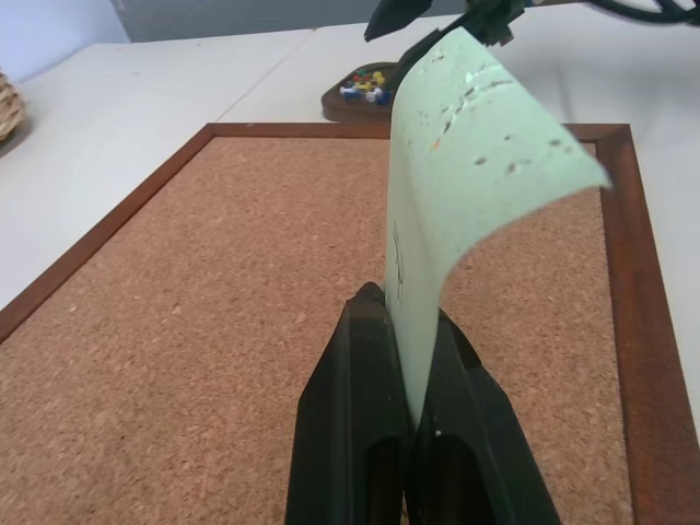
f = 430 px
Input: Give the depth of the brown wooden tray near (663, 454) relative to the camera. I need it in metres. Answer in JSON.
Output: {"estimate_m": 0.120}
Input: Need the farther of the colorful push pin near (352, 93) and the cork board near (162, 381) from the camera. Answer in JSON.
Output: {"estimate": "colorful push pin"}
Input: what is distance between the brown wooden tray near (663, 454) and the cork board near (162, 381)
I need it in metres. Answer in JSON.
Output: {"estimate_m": 0.169}
